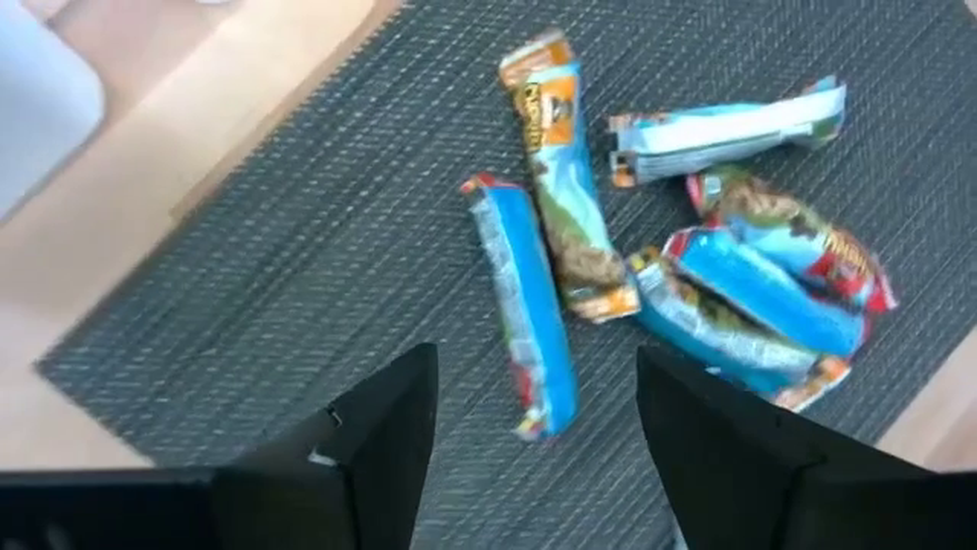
How much does the wrist need to advance for the fingertips to be even with the blue bar at (527, 307) in cm?
Answer:
approximately 11.0 centimetres
Is the closest approach of the TCP's axis to the blue bar at (527, 307) within 1.6 centimetres?
Answer:
no
